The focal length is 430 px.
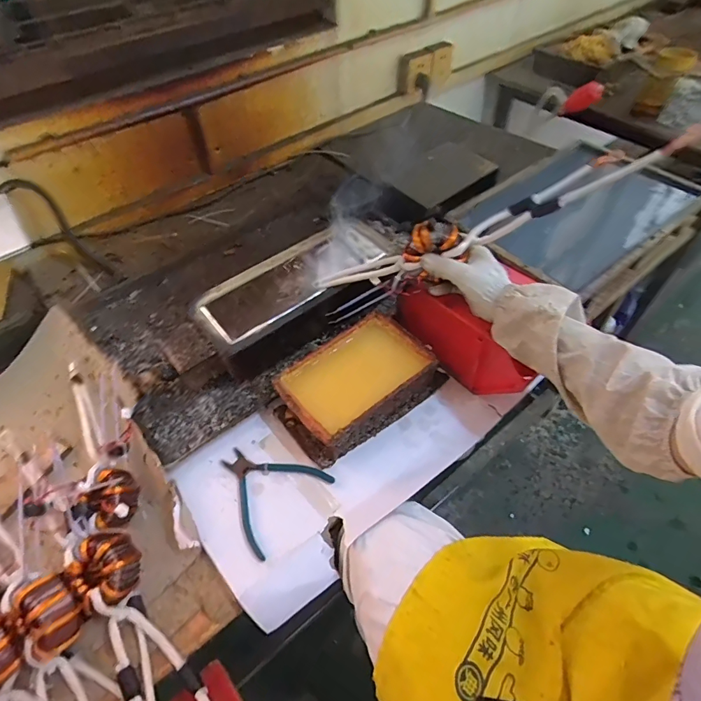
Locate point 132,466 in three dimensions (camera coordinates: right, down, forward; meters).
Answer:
(-0.291, 0.155, 0.575)

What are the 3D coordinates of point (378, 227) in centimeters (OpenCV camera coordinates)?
(5.0, -21.8, 76.1)

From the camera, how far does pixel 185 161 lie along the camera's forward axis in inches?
38.52

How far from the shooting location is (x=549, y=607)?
440 millimetres

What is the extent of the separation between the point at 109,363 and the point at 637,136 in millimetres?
1453

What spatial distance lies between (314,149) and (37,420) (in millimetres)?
877

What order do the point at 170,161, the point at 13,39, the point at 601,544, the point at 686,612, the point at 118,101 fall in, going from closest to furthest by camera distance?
1. the point at 686,612
2. the point at 13,39
3. the point at 118,101
4. the point at 170,161
5. the point at 601,544

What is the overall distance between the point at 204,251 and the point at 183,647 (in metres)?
0.660

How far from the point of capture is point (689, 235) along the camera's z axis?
0.911 meters

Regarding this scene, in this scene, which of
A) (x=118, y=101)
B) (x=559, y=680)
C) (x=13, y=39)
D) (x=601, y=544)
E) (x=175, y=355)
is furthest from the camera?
(x=601, y=544)

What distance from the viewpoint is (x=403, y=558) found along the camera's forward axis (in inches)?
18.37

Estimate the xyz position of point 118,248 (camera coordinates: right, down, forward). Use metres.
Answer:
(-0.481, -0.210, 0.892)

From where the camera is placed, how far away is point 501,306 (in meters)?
0.527

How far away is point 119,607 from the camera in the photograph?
48.1cm

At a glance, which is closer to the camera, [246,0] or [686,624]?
[686,624]

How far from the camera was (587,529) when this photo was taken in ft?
4.147

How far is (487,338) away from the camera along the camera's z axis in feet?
1.817

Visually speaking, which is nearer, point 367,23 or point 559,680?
point 559,680

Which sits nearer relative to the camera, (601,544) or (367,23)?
(367,23)

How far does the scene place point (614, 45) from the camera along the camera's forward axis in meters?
1.324

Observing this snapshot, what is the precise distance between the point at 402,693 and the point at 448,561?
12.6 cm

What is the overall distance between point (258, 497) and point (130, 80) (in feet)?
2.789

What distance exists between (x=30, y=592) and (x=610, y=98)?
5.609 feet
